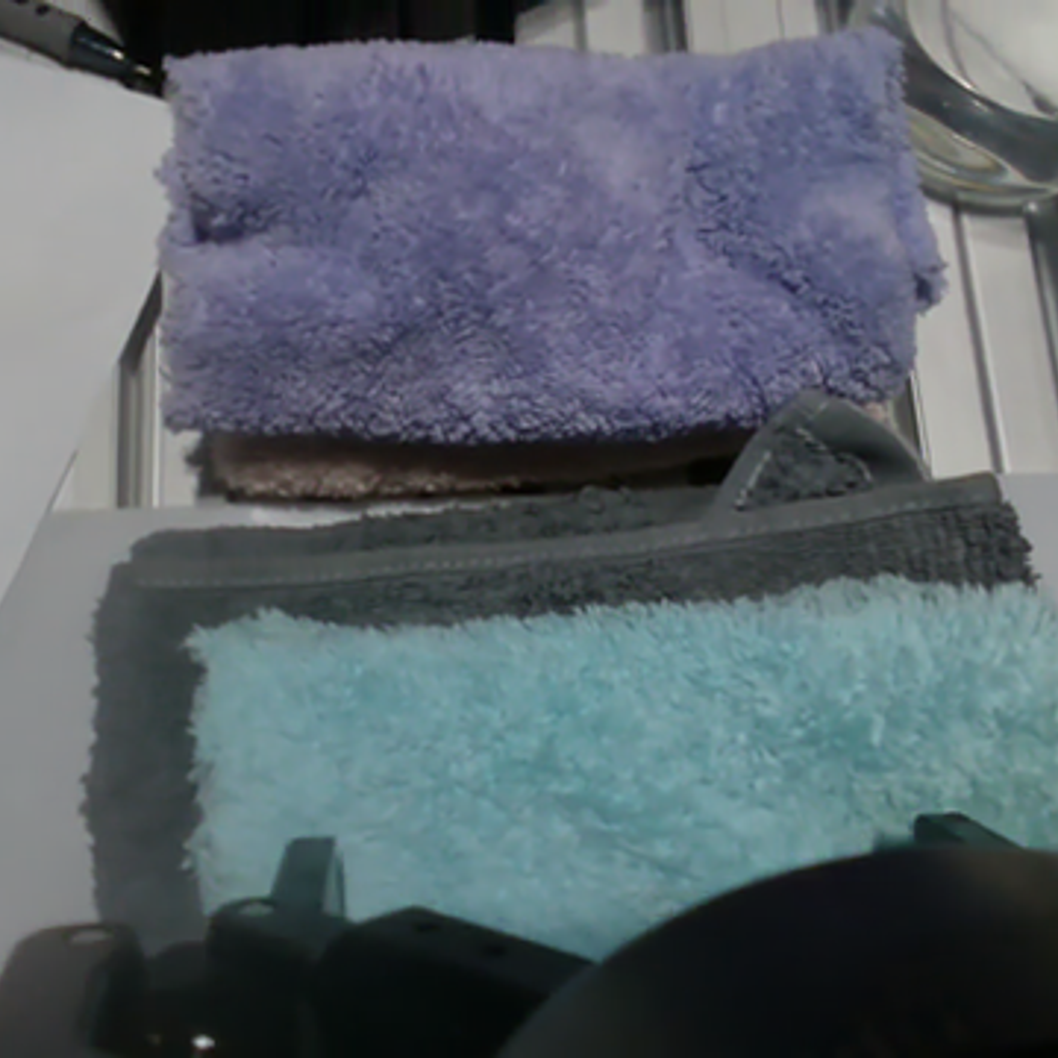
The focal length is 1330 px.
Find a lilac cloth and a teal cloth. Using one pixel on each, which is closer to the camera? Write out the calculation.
Lilac cloth: at (521, 245), depth ≈ 26.0 cm
Teal cloth: at (565, 768), depth ≈ 21.9 cm
Comparison: 21.9 < 26.0
Answer: teal cloth
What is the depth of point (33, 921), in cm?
29.1
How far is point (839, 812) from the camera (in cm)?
21.9
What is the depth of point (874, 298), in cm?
25.8
